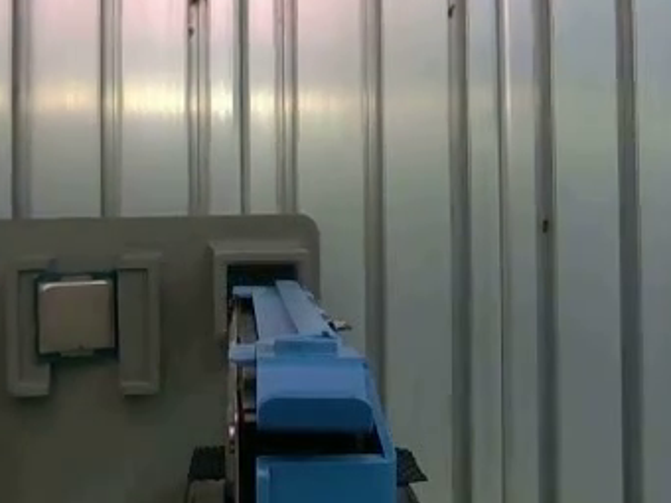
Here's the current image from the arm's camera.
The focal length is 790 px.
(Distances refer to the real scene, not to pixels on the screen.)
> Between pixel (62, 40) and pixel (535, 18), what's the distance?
Just about 22.1 centimeters.
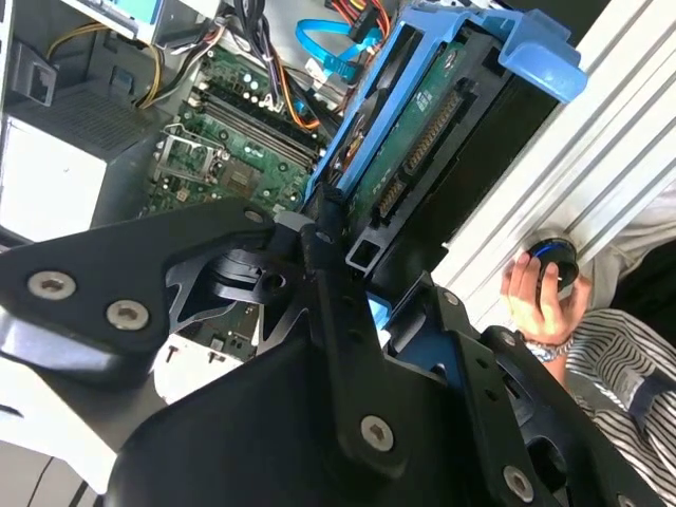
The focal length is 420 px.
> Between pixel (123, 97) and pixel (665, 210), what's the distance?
Just about 85.9 centimeters.
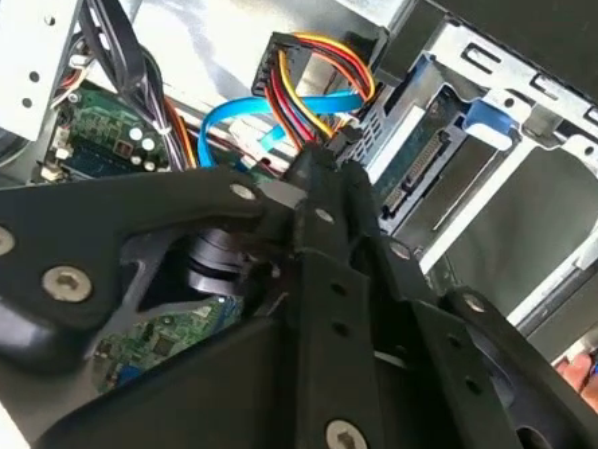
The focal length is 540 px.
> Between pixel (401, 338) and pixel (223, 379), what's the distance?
Just about 4.2 centimeters.
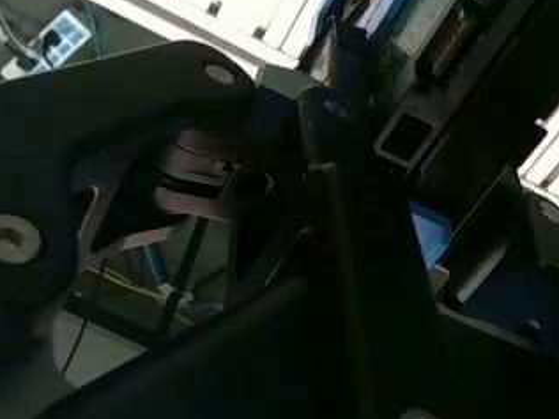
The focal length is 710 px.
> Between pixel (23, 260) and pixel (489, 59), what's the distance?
Just about 7.7 centimeters.
